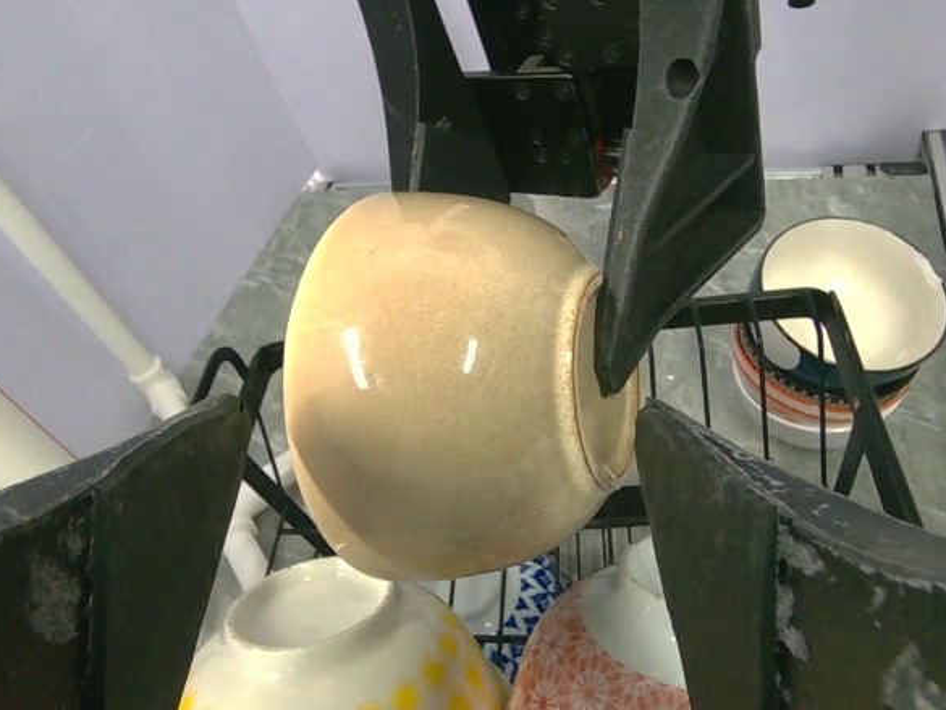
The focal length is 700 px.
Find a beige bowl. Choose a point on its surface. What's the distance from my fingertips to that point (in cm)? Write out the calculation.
Where the fingertips would meet: at (438, 408), depth ≈ 14.9 cm
Beige bowl: at (461, 439), depth ≈ 16.0 cm
Ahead = object depth − fingertip depth = 16.0 − 14.9 = 1.1 cm
Right of the fingertips ≈ 0.5 cm
Down from the fingertips ≈ 0.8 cm
Total distance = √(ahead² + right² + down²) = √(1.1² + 0.5² + 0.8²) = 1.4 cm
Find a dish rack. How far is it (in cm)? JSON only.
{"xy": [618, 524], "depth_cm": 48.8}
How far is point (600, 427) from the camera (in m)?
0.179
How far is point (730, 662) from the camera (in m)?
0.096
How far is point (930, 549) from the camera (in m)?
0.073
